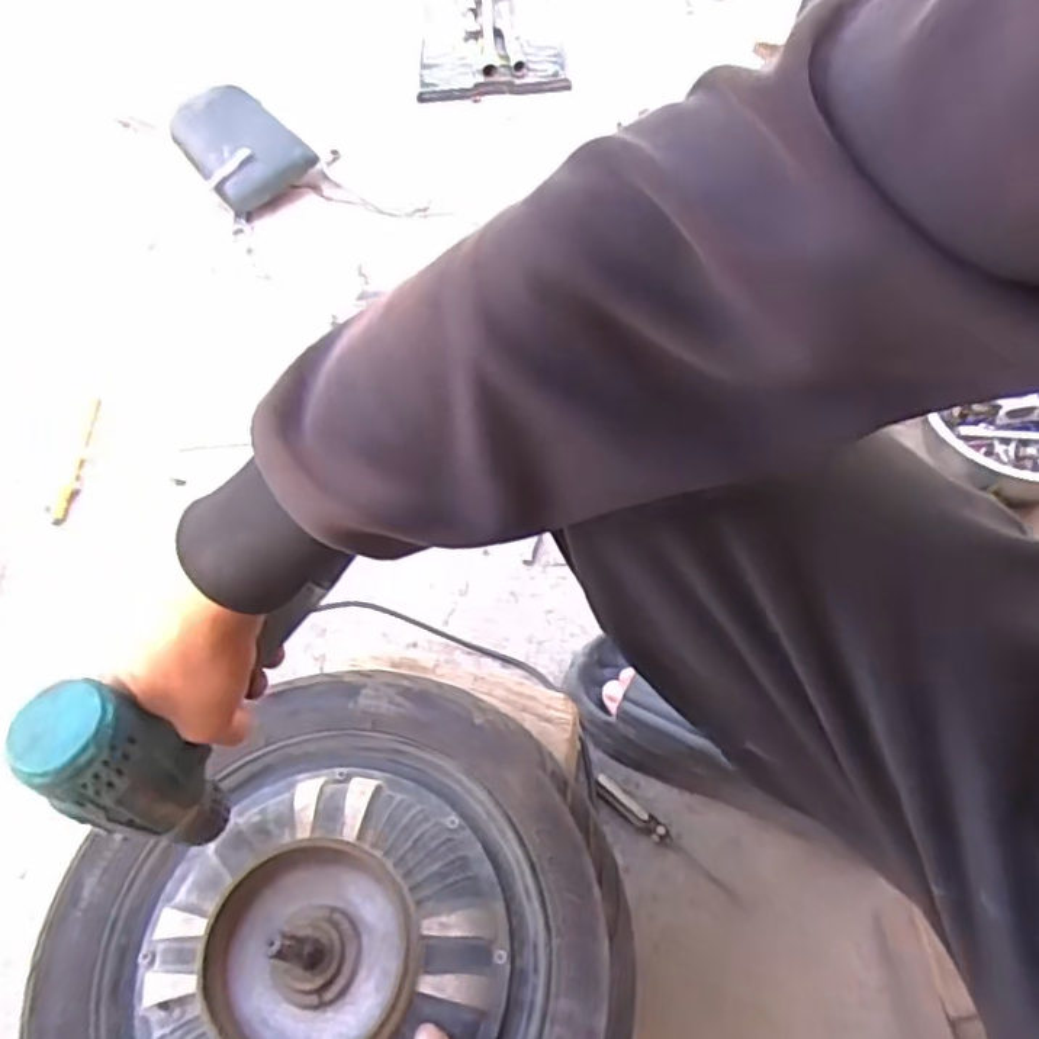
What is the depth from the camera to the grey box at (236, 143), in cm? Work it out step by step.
Opposite edges: (193, 96), (284, 195)
Real span across the line of sight ≈ 18.7 cm
Span in the image = sqrt((284 - 193)^2 + (195 - 96)^2) = 134 px
Focal length ≈ 850 px
Distance from the camera = focal length * real span / span in the image = 850 * 18.7 / 134 = 118.6 cm
